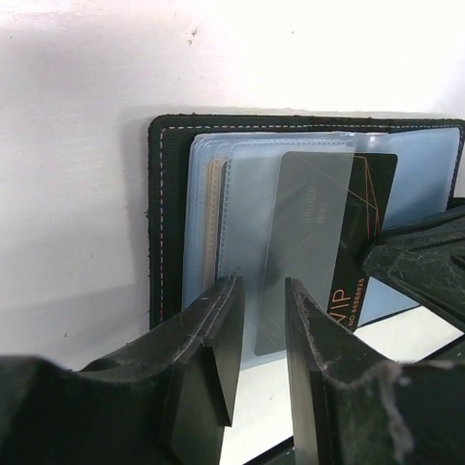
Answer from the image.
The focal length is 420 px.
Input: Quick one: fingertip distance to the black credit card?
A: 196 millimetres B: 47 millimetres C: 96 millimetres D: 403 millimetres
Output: B: 47 millimetres
